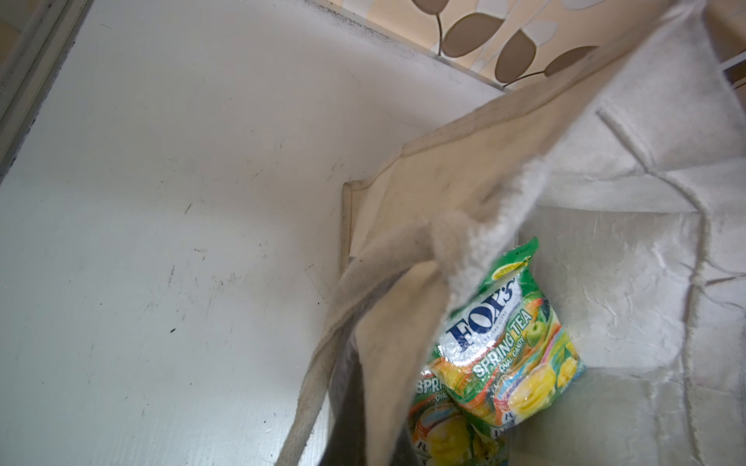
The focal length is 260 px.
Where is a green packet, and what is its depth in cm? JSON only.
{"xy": [506, 363], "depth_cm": 20.4}
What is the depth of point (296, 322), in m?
0.295
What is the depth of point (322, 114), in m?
0.367
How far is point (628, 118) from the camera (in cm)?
9.0
